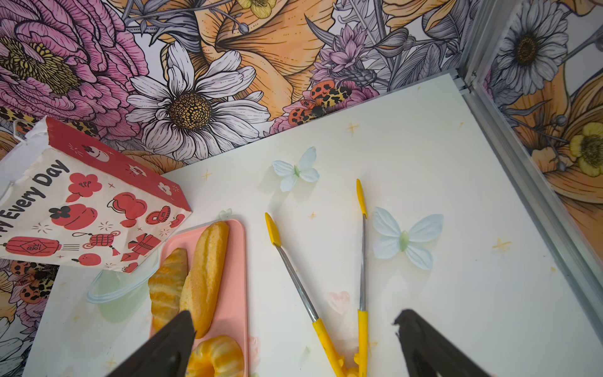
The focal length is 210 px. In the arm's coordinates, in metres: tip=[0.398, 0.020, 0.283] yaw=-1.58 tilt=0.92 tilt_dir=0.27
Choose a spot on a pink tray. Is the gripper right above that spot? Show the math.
Pink tray: at (229, 324)
Spot straight below the gripper: (357, 302)
Error right in the picture ≈ -0.229 m
Error up in the picture ≈ -0.037 m
Picture right, in the arm's axes = (cos(yaw), sin(yaw)) = (cos(-1.58), sin(-1.58)) = (-0.009, -1.000)
Picture up, in the arm's axes = (-sin(yaw), cos(yaw)) = (1.000, -0.009)
Move = error right · picture right + error up · picture up = -0.229 · (-0.009, -1.000) + (-0.037) · (1.000, -0.009) = (-0.035, 0.229) m
Goal = tip + move = (0.398, 0.020) + (-0.035, 0.229) = (0.363, 0.249) m
Distance to move = √((-0.035)² + 0.229²) = 0.232 m
Lined up (within 0.02 m)? 0.232 ≥ 0.02, so no
